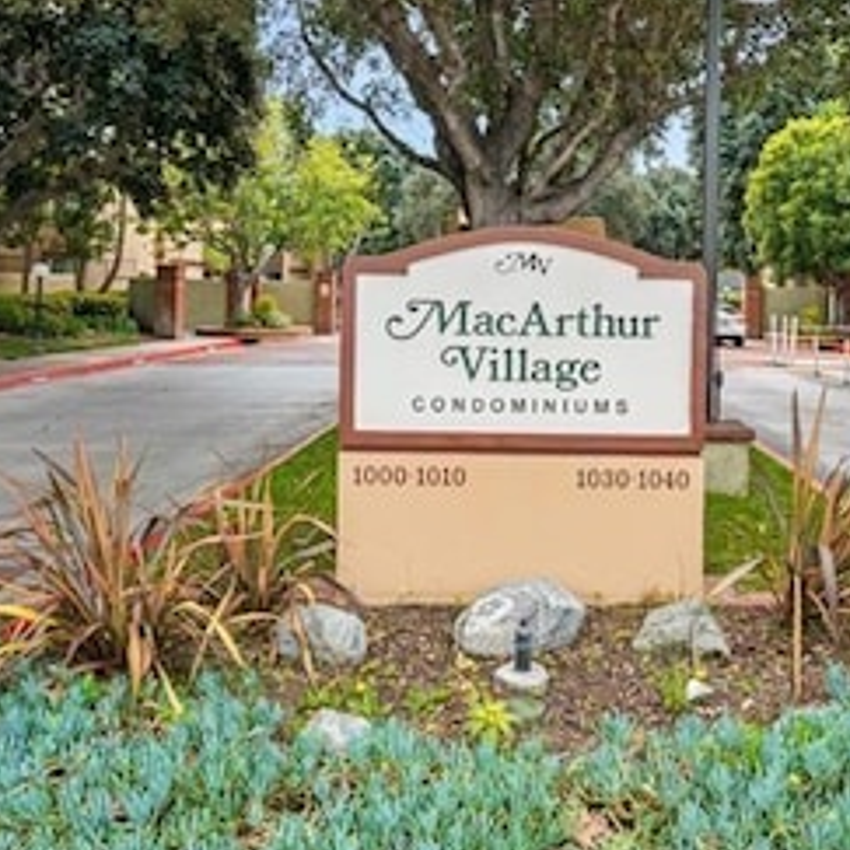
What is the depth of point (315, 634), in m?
4.949
